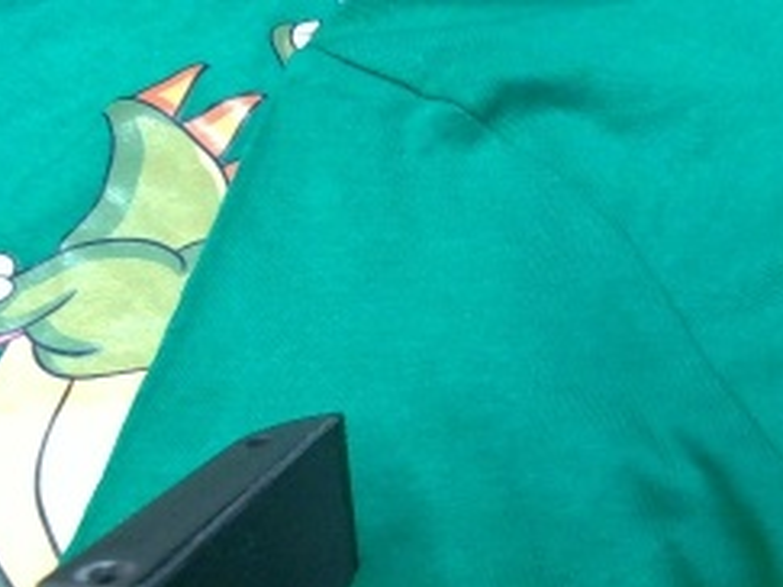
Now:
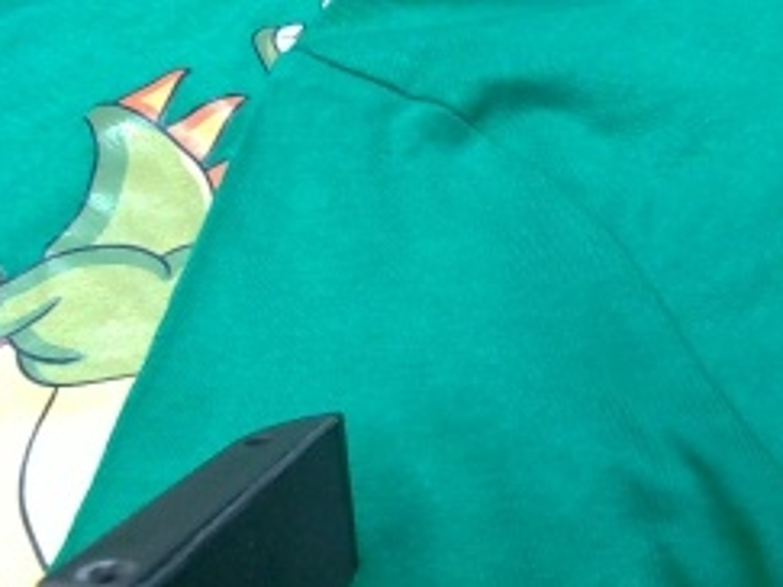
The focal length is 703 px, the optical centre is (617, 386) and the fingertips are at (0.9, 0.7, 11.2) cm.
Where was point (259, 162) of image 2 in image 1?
[272, 158]
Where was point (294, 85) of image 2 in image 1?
[309, 83]
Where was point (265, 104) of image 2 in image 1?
[279, 101]
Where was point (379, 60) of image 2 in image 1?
[393, 59]
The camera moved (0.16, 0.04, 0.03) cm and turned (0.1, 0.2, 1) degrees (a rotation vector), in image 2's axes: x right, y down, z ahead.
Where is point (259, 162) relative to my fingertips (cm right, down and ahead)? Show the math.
Same point in image 1: (272, 158)
Lens distortion: small
With the camera's turn undone = (272, 158) rotated by (-0.1, -0.2, -1) degrees = (265, 165)
Disparity in x = 265 − 259 = 6 px, too small to triangulate
Estimated depth ≈ 12.8 cm
Right of the camera = (x − centre x) × depth ÷ focal length = (259 − 617) × 12.8 ÷ 703 = -6.5 cm
Down from the camera = (y − centre y) × depth ÷ focal length = (162 − 386) × 12.8 ÷ 703 = -4.1 cm
From the fingertips = (right, down, depth) − fingertips = (-6.5, -4.1, 12.8) − (0.9, 0.7, 11.2) = (-7.4, -4.8, 1.6) cm
Is that point where the fingertips would close? no
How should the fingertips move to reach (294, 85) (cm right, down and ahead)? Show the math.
Same point in image 1: (309, 83)
Lens distortion: small
With the camera's turn undone = (309, 83) rotated by (-0.1, -0.2, -1) degrees = (301, 89)
Disparity in x = 301 − 294 = 7 px, too small to triangulate
Estimated depth ≈ 13.6 cm
Right of the camera = (x − centre x) × depth ÷ focal length = (294 − 617) × 13.6 ÷ 703 = -6.2 cm
Down from the camera = (y − centre y) × depth ÷ focal length = (85 − 386) × 13.6 ÷ 703 = -5.8 cm
From the fingertips = (right, down, depth) − fingertips = (-6.2, -5.8, 13.6) − (0.9, 0.7, 11.2) = (-7.1, -6.5, 2.4) cm
Is that point where the fingertips would close? no
